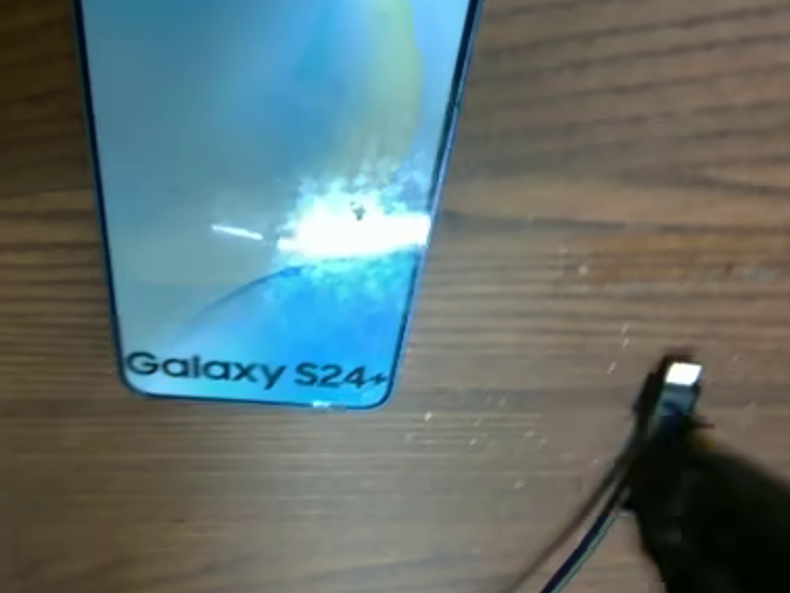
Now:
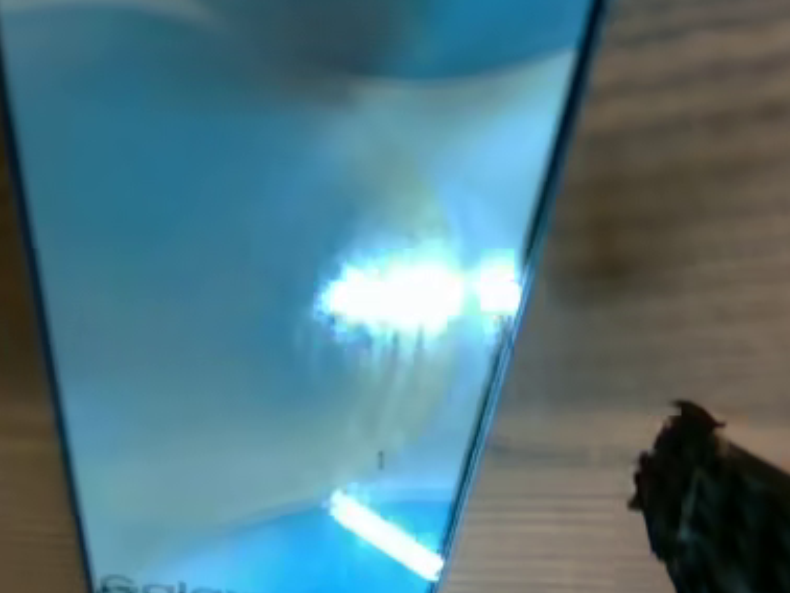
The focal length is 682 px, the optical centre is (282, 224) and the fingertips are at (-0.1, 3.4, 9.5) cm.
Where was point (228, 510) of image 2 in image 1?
[231, 277]
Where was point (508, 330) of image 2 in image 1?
[456, 96]
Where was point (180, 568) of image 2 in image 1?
[192, 342]
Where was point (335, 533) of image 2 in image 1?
[321, 295]
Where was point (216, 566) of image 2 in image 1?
[222, 338]
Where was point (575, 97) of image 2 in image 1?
out of view
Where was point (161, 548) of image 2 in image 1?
[175, 321]
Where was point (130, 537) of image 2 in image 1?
[153, 305]
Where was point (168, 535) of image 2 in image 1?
[182, 307]
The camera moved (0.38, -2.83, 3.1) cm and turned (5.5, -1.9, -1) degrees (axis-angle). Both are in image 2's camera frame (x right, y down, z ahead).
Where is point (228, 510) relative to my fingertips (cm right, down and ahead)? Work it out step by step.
In image 1: (231, 277)
Lens distortion: small
Without the rotation = (231, 277) rotated by (-5.5, 1.9, 1) degrees = (252, 343)
Shift in y = 343 - 510 = -167 px
Pixels from centre = 343 - 224 = 119 px
Depth = (focal length * move down - pixels from centre * move ahead) / shift = (682 * (-2.83) - 119 * 3.1) / (-167) = (-1930.06 - 368.9) / (-167) = -2298.96 / (-167) = 13.8 cm
Right of the camera = (x - centre x) * depth / focal length = (228 - 282) * 13.8 / 682 = -1.1 cm
Down from the camera = (y - centre y) * depth / focal length = (510 - 224) * 13.8 / 682 = 5.8 cm
From the fingertips = (right, down, depth) - fingertips = (-1.1, 5.8, 13.8) - (-0.1, 3.4, 9.5) = (-1.0, 2.4, 4.3) cm
Between the fingers? no
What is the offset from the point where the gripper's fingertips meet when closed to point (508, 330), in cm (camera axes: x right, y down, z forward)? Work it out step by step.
In image 1: (456, 96)
Lens distortion: small
Without the rotation = (456, 96) rotated by (-5.5, 1.9, 1) degrees = (480, 165)
Shift in y = 165 - 330 = -165 px
Pixels from centre = 165 - 224 = -59 px
Depth = (focal length * move down - pixels from centre * move ahead) / shift = (682 * (-2.83) - (-59) * 3.1) / (-165) = (-1930.06 - (-182.9)) / (-165) = -1747.16 / (-165) = 10.6 cm
Right of the camera = (x - centre x) * depth / focal length = (508 - 282) * 10.6 / 682 = 3.5 cm
Down from the camera = (y - centre y) * depth / focal length = (330 - 224) * 10.6 / 682 = 1.6 cm
From the fingertips = (right, down, depth) - fingertips = (3.5, 1.6, 10.6) - (-0.1, 3.4, 9.5) = (3.6, -1.8, 1.1) cm
Between the fingers? no
